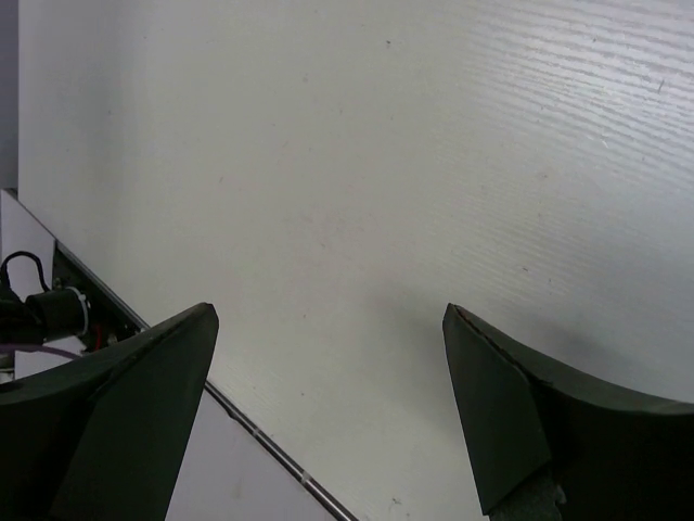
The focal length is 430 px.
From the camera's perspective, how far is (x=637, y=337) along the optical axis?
0.704 feet

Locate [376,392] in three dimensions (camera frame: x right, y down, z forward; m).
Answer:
(0.022, 0.093, 0.314)

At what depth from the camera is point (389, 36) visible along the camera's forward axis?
0.267 m

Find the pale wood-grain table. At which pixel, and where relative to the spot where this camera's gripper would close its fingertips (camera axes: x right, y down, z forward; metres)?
(358, 151), offset (0.014, -0.096, 0.143)

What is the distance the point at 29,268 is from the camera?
668mm

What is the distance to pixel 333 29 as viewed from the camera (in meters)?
0.290

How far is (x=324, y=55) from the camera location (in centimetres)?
29.7

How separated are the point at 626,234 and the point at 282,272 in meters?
0.240

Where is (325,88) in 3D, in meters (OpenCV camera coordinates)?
(-0.015, -0.127, 0.301)

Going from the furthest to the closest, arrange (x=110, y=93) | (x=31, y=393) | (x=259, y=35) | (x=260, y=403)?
(x=110, y=93) > (x=260, y=403) > (x=259, y=35) > (x=31, y=393)

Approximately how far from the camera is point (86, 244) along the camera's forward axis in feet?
1.803

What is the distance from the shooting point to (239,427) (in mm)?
410

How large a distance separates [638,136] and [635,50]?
39 mm

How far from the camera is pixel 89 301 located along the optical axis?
0.546 meters

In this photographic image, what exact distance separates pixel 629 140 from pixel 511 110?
60 millimetres

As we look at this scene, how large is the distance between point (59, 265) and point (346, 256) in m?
0.496

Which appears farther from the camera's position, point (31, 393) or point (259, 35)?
point (259, 35)

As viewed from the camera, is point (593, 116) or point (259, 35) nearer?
point (593, 116)
